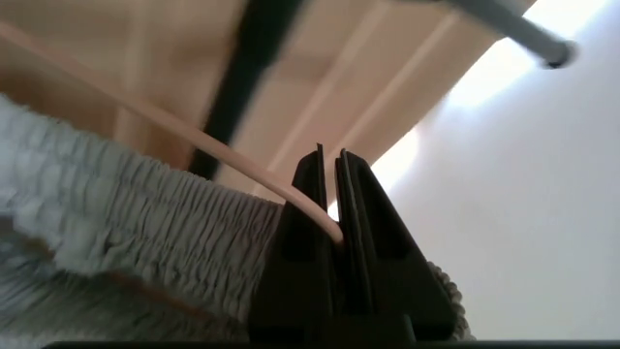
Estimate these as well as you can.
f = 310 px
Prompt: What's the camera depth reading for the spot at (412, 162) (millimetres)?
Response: Relative to the camera, the spot at (412, 162) sits at a depth of 941 mm.

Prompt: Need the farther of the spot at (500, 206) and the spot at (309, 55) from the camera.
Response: In terms of distance to the camera, between the spot at (500, 206) and the spot at (309, 55) the larger belongs to the spot at (500, 206).

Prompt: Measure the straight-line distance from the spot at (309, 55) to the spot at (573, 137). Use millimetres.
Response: The estimated distance from the spot at (573, 137) to the spot at (309, 55) is 591 mm.

